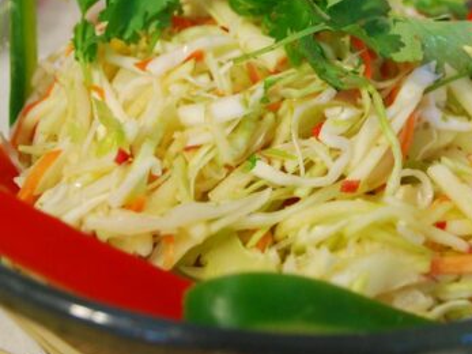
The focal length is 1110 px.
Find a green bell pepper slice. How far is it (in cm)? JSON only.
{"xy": [290, 305], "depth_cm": 29.8}
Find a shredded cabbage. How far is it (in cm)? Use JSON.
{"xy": [308, 169], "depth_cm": 37.9}
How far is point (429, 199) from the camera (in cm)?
37.4
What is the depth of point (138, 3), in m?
0.405
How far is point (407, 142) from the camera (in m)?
0.386
